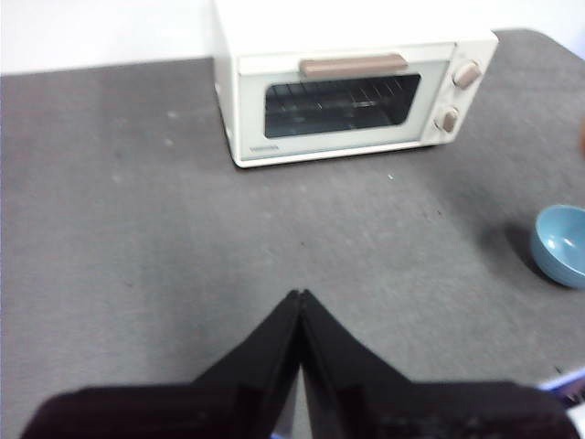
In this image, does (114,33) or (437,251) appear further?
(114,33)

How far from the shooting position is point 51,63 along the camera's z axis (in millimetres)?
766

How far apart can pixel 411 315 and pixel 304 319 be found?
420mm

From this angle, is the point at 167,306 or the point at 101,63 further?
the point at 101,63

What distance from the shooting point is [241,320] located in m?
0.47

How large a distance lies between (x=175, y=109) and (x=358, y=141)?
1.067 ft

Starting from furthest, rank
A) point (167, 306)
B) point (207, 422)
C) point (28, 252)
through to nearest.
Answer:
point (28, 252) > point (167, 306) > point (207, 422)

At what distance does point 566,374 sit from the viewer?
0.47 meters

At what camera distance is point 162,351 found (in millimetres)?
444

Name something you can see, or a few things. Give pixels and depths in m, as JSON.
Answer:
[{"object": "oven", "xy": [352, 82], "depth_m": 0.561}, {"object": "bowl", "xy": [561, 243], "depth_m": 0.573}]

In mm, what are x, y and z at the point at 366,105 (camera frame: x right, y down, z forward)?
(96, -166, 602)

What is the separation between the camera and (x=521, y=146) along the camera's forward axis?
0.73 metres

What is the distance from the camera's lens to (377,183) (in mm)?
642

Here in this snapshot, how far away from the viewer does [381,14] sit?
1.865 ft

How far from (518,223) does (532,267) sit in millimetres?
78

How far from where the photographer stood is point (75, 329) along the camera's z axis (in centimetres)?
45.2

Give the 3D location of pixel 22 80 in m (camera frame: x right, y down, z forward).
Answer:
(-0.493, -0.248, 0.741)

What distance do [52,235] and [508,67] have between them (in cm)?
93.5
